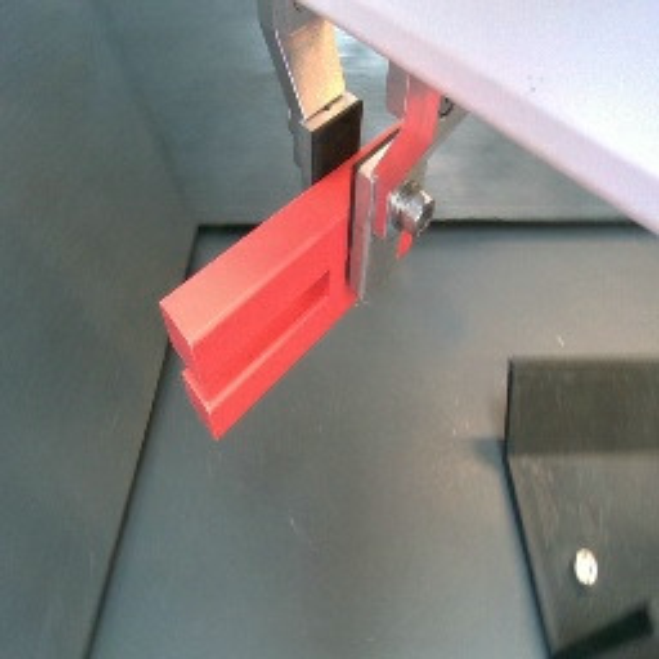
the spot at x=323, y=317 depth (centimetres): 14.7
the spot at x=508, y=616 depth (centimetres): 18.8
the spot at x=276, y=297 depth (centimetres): 12.0
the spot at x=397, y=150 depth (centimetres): 11.4
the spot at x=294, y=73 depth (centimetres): 12.5
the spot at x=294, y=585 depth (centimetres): 19.7
